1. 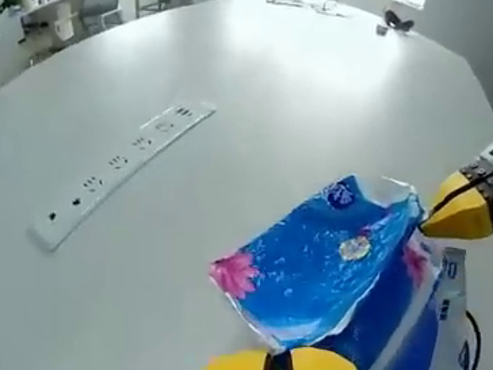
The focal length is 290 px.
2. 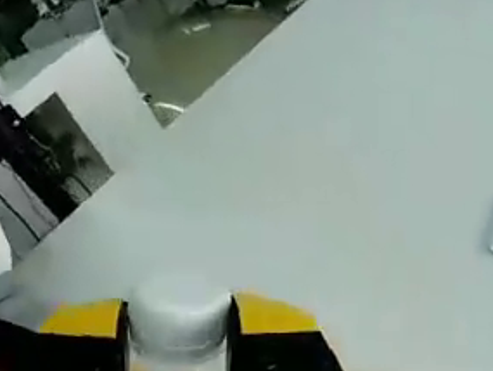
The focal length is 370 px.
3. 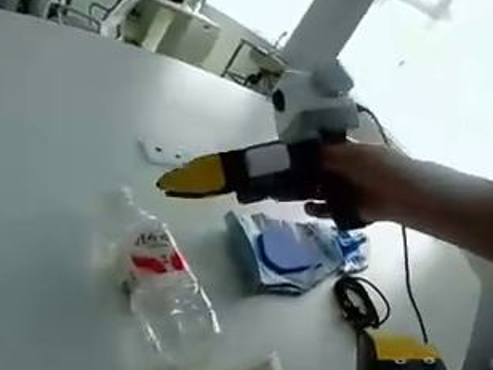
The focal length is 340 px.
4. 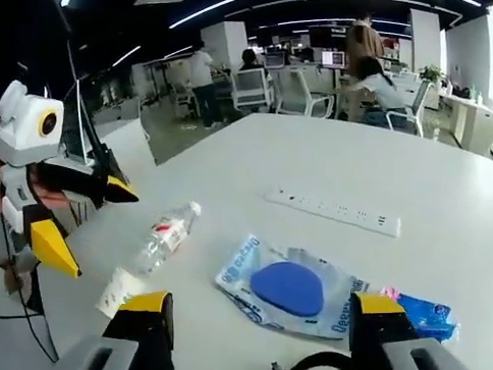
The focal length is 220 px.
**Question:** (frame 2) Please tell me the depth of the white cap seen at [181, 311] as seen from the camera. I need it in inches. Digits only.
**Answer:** 4.0

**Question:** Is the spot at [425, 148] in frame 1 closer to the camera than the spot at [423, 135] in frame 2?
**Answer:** no

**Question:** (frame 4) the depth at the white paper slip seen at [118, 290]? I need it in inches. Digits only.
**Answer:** 9.9

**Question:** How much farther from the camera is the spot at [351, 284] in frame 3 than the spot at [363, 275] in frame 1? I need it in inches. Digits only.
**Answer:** 15.5

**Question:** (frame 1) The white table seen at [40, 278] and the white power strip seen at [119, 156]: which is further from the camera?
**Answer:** white power strip

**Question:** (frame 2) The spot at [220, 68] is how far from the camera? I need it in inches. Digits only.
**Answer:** 98.2

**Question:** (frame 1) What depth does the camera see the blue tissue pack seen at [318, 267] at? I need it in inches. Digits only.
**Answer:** 5.6

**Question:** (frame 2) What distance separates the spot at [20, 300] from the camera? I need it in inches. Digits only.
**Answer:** 6.5

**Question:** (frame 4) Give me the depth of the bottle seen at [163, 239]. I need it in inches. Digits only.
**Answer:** 13.8

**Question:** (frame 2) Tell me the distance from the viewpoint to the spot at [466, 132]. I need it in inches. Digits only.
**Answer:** 11.7

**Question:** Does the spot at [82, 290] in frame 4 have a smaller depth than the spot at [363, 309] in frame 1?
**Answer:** no

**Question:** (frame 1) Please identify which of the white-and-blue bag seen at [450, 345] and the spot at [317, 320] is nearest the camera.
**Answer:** spot at [317, 320]

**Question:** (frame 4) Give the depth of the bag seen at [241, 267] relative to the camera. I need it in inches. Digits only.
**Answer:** 12.4

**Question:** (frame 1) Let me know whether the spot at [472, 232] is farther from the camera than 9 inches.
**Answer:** no

